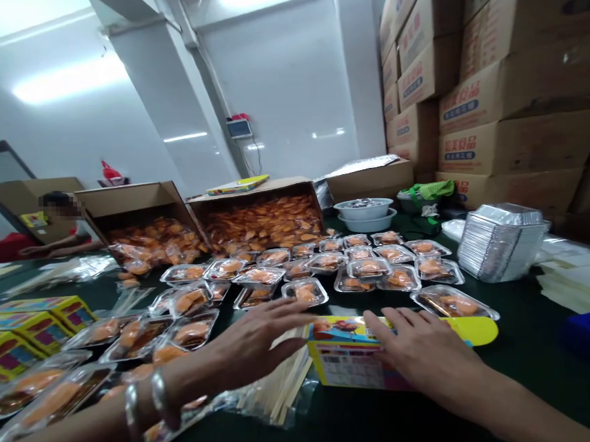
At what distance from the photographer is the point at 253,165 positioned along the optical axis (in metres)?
2.23

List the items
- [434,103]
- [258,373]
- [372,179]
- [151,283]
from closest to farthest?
[258,373]
[151,283]
[434,103]
[372,179]

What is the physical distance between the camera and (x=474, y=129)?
2.715 feet

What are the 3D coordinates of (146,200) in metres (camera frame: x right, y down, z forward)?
(-0.682, -0.121, 1.077)

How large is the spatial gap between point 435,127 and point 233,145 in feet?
5.35

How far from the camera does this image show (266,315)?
0.25 meters

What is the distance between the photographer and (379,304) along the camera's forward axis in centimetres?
51.7

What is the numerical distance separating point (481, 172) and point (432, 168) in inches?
16.74

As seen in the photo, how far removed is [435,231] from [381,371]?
728 millimetres

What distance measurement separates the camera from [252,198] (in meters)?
1.18

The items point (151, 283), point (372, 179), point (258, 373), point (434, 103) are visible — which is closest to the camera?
point (258, 373)

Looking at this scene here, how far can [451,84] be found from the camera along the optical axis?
35.54 inches

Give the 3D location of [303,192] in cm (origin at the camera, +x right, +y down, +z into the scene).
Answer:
(5.1, -20.2, 116.2)

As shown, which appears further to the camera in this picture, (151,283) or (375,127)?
(375,127)

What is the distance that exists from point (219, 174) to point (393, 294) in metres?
2.02

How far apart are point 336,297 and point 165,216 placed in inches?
46.43

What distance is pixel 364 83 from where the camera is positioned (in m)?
1.68

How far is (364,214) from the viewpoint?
91.9cm

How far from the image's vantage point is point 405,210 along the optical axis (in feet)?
4.13

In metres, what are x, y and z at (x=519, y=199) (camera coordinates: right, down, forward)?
(0.916, -0.116, 0.807)

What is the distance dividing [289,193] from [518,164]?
975 millimetres

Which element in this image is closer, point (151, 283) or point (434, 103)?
point (151, 283)
